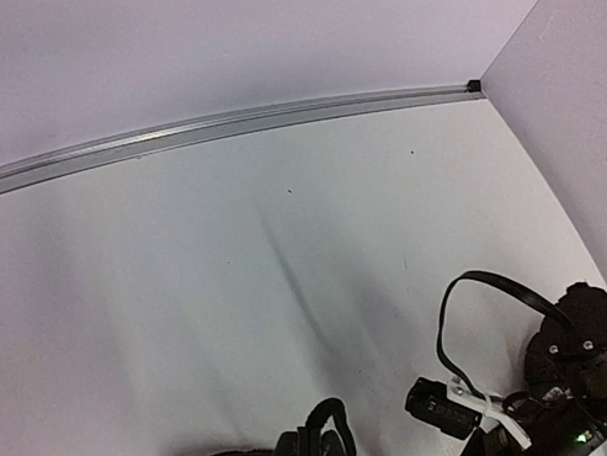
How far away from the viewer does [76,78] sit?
0.40 metres

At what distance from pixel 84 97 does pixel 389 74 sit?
459mm

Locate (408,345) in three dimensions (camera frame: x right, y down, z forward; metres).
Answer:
(0.118, 0.133, 0.450)

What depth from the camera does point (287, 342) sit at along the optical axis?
42.0 centimetres

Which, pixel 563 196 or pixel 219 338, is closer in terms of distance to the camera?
pixel 219 338

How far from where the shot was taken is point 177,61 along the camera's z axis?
17.67 inches

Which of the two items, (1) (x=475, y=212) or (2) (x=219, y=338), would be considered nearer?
(2) (x=219, y=338)

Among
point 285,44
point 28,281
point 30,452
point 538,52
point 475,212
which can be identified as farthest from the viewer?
point 538,52

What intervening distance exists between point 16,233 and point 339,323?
37.6 centimetres

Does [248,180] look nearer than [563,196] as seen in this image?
Yes

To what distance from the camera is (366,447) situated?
1.260 ft

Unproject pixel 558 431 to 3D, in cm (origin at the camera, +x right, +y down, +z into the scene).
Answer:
(17.8, 14.3, 23.2)

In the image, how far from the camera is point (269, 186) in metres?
0.51

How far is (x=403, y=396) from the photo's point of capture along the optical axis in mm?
420

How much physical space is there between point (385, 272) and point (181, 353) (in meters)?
0.25

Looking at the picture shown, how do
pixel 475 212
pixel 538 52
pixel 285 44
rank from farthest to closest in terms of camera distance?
pixel 538 52
pixel 475 212
pixel 285 44

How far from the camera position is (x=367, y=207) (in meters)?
0.53

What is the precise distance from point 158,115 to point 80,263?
21.7 centimetres

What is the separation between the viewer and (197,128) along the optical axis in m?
0.53

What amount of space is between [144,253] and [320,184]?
0.758 feet

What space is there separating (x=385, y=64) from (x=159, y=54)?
352mm

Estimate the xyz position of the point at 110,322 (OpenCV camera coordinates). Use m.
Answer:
(-0.194, 0.094, 0.383)

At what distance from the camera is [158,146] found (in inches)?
19.65
